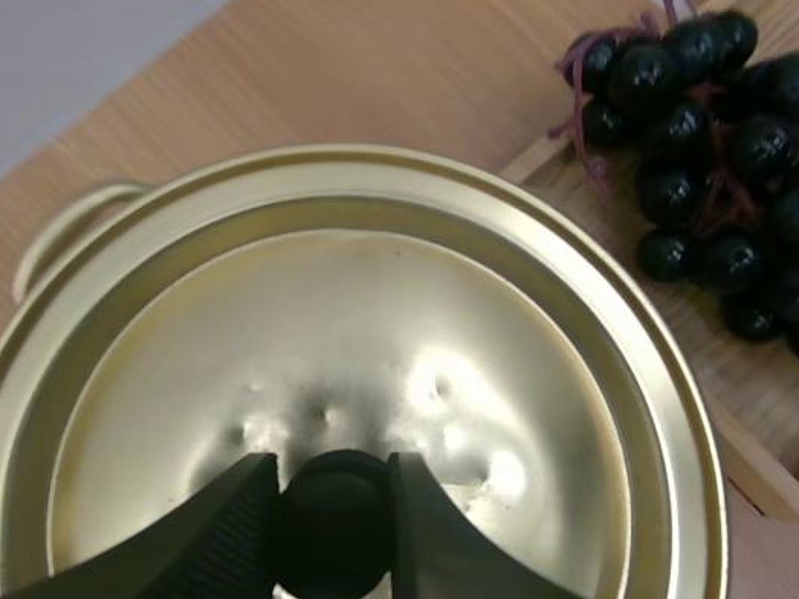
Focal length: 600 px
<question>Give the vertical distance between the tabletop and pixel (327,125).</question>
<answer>approx. 0.000 meters</answer>
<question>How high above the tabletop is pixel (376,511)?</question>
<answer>approx. 0.111 meters</answer>
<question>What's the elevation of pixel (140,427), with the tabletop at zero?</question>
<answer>approx. 0.087 meters</answer>
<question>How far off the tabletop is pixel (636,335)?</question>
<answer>approx. 0.092 meters</answer>
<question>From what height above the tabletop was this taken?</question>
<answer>approx. 0.232 meters</answer>
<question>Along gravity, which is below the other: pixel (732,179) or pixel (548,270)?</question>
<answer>pixel (732,179)</answer>
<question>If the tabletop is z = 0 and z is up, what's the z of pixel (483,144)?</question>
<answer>approx. 0.000 meters</answer>
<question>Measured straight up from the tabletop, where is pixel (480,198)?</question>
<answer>approx. 0.099 meters</answer>
